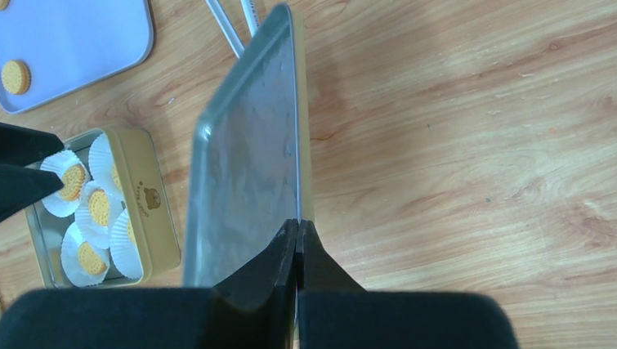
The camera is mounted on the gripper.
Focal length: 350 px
is point [436, 59] closer than 70 cm to the camera
(Y/N) Answer: Y
Point [602, 52] — depth? Answer: Roughly 26.2 cm
Along the viewing direction, how far away is point [368, 123]? Answer: Roughly 33.4 cm
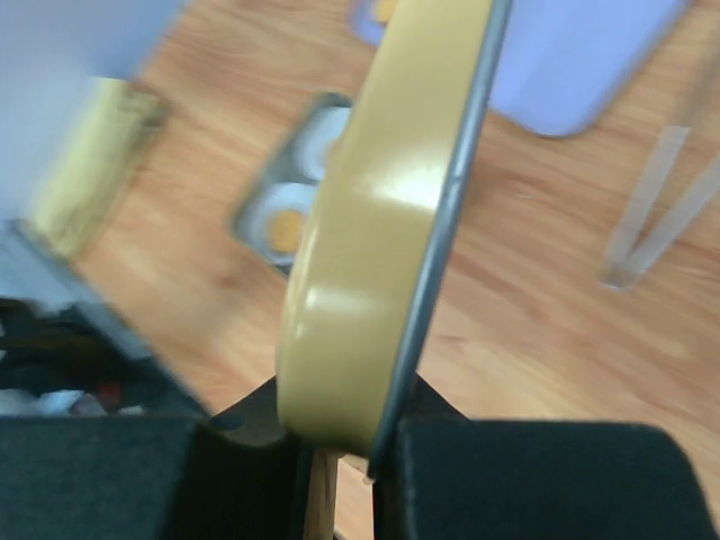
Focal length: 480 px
is point [374, 380] closer than 3 cm to the camera
(Y/N) Answer: N
Point [531, 68] — depth? Answer: Roughly 45.6 cm
Along the viewing direction, how far away is point [107, 81]? Answer: Roughly 70.4 cm
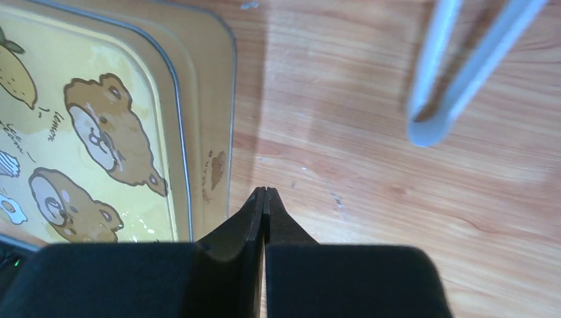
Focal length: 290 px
is point [73, 199] closer than 30 cm to the camera
(Y/N) Answer: Y
Point [507, 129] — depth? Answer: Roughly 14.8 cm
Along the viewing direction, how far away is point [373, 225]? Answer: Roughly 20.8 cm
